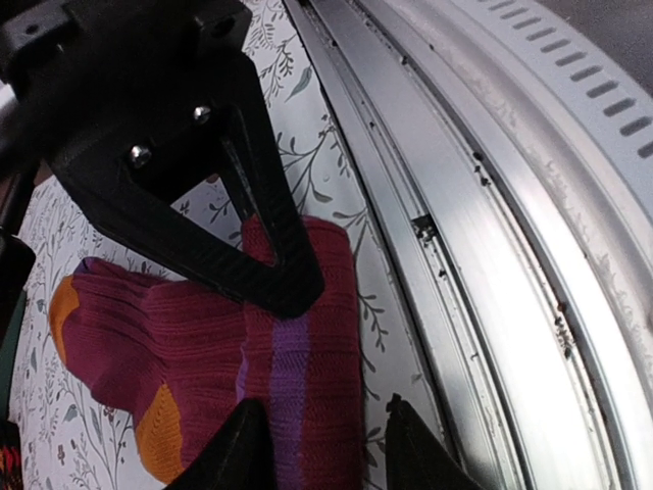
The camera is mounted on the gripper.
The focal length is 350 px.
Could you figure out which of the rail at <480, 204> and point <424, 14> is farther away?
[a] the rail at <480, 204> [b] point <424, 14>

[b] point <424, 14>

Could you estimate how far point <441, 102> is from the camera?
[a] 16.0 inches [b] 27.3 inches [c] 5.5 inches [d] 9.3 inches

[c] 5.5 inches

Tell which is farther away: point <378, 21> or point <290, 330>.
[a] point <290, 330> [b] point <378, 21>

[b] point <378, 21>

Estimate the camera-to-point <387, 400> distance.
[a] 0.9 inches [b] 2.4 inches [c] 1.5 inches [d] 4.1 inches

[d] 4.1 inches

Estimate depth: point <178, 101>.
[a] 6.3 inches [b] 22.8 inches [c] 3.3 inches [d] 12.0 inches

[c] 3.3 inches

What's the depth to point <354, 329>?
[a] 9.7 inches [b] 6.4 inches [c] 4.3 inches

[c] 4.3 inches

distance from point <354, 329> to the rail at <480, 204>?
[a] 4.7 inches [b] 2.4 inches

[b] 2.4 inches

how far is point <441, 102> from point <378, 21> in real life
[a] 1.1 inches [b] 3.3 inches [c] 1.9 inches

[b] 3.3 inches

